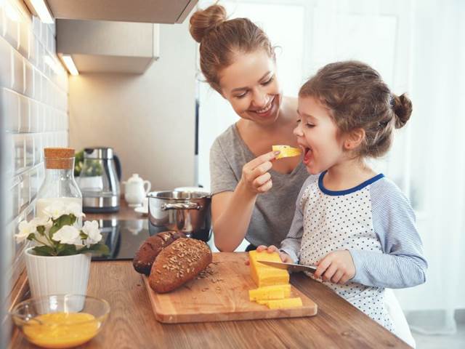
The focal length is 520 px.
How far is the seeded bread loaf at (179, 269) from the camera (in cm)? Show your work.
Edge pixels: (149, 285), (208, 245)
Actual size ~ 14.6 cm
Size in pixels = sqrt((208 - 149)**2 + (285 - 245)**2) = 71 px
Depth = focal length * actual size / size in pixels = 520 * 14.6 / 71 = 106.9 cm
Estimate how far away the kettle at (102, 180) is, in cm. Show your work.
Edge pixels: (96, 146), (101, 213)
Actual size ~ 28.8 cm
Size in pixels = sqrt((101 - 96)**2 + (213 - 146)**2) = 67 px
Depth = focal length * actual size / size in pixels = 520 * 28.8 / 67 = 223.5 cm
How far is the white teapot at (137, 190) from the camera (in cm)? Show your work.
Edge pixels: (136, 173), (136, 206)
Actual size ~ 15.6 cm
Size in pixels = 206 - 173 = 33 px
Depth = focal length * actual size / size in pixels = 520 * 15.6 / 33 = 245.8 cm
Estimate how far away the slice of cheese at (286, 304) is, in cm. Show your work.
Edge pixels: (266, 305), (302, 302)
Actual size ~ 6.9 cm
Size in pixels = sqrt((302 - 266)**2 + (305 - 302)**2) = 36 px
Depth = focal length * actual size / size in pixels = 520 * 6.9 / 36 = 99.7 cm
